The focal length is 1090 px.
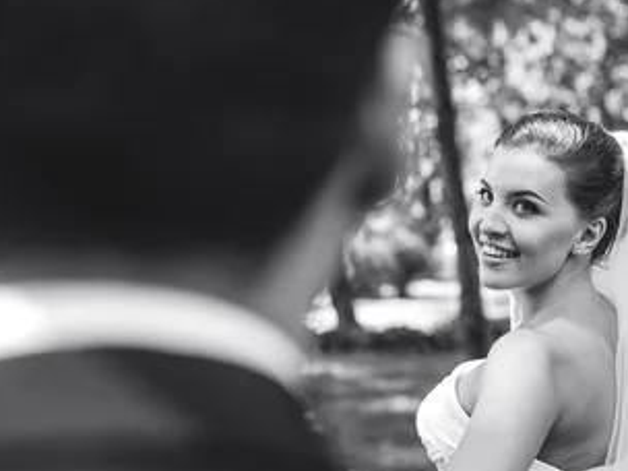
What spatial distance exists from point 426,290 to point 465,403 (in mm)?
60331

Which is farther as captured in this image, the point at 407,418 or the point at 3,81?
the point at 407,418

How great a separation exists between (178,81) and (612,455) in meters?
2.64

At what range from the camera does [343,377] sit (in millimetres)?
16809

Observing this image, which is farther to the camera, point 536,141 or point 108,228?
point 536,141

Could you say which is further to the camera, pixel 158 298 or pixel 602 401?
pixel 602 401

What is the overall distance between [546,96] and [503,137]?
15836 mm

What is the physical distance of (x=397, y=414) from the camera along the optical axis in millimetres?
12614

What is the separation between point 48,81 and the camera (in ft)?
2.75

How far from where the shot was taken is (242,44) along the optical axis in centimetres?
85

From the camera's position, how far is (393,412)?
42.0 feet

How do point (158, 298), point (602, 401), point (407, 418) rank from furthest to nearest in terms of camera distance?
point (407, 418) → point (602, 401) → point (158, 298)

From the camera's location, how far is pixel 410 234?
44989mm

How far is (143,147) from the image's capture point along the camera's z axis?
834mm

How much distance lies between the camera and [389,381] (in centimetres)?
1611

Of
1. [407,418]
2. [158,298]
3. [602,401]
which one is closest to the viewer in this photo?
[158,298]

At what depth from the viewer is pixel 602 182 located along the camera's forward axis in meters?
3.32

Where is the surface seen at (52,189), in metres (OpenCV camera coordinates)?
(-0.20, -0.03, 0.84)

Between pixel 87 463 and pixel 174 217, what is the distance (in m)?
0.20

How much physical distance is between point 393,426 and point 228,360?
11.1m

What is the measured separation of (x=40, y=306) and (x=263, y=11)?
11.1 inches

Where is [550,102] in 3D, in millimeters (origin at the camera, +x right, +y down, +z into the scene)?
(3755, -2115, 17283)

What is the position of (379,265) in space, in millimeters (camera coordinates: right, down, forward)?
(2322, 1070, 38892)
